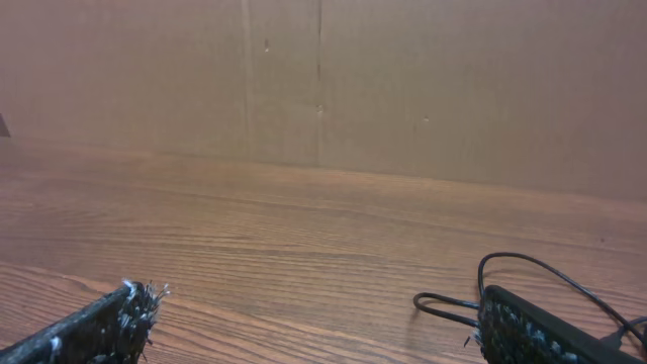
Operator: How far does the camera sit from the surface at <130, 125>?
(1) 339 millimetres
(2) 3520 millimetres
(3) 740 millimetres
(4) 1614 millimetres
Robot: 3
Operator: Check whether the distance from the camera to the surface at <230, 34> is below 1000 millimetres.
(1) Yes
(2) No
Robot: 1
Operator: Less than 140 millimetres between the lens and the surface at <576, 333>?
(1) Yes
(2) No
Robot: 1
